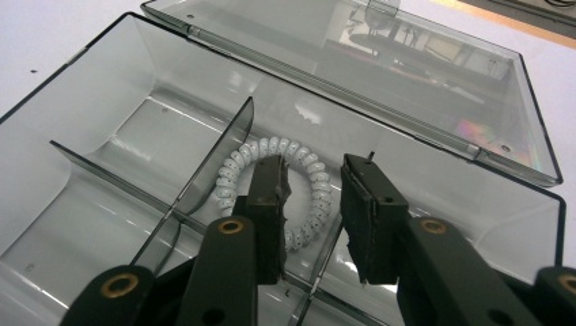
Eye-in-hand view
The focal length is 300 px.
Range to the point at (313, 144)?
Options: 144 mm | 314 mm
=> 144 mm
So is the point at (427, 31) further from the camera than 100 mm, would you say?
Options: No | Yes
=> Yes
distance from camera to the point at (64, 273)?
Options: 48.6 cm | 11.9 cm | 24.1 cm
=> 11.9 cm
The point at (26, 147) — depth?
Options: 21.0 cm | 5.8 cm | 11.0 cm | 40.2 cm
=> 11.0 cm
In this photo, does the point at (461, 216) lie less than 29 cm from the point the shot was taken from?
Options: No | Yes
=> Yes
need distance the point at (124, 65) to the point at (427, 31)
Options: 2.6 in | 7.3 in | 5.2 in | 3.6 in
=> 7.3 in
